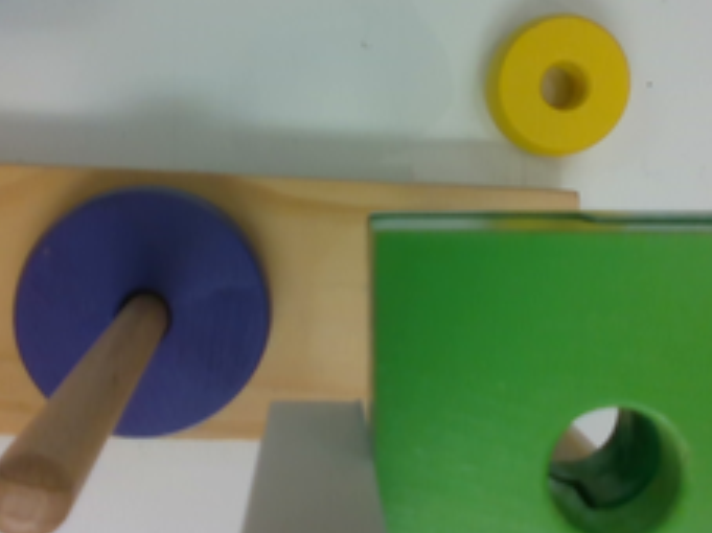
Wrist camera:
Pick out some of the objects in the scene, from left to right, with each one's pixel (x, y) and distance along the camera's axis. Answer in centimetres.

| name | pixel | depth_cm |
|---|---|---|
| purple round disc | [174, 246] | 28.7 |
| yellow round ring | [563, 83] | 32.8 |

